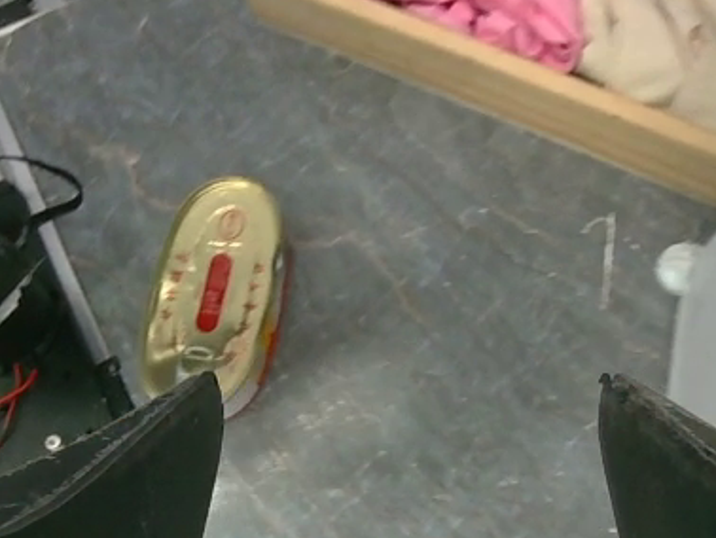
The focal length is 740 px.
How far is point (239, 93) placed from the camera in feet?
1.785

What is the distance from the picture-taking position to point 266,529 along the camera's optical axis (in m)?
0.429

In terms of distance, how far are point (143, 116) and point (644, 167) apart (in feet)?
1.150

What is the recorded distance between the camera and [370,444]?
1.456 ft

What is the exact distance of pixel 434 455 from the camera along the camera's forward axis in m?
0.438

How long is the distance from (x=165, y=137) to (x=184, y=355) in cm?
17.8

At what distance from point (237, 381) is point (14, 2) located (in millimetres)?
370

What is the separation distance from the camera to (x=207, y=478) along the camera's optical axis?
13.9cm

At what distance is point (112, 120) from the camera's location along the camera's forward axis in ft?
1.777

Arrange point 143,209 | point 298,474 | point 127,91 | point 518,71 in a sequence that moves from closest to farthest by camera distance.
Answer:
point 298,474 < point 518,71 < point 143,209 < point 127,91

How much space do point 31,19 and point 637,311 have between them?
1.597 feet

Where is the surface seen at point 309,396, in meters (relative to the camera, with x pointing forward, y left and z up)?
(0.457, 0.029, -0.079)

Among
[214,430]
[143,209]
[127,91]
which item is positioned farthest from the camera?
[127,91]

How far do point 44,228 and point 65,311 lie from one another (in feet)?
0.221

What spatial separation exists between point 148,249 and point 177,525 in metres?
0.400

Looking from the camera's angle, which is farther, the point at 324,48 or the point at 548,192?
the point at 324,48

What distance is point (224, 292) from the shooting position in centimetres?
44.5

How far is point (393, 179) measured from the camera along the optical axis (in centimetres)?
51.1

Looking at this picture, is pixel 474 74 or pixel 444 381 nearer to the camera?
pixel 444 381

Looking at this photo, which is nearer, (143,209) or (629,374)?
(629,374)

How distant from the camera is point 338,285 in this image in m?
0.484

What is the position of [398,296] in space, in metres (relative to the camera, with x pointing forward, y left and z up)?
(0.478, -0.027, -0.018)

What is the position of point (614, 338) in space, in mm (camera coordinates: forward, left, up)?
(459, -164, -44)
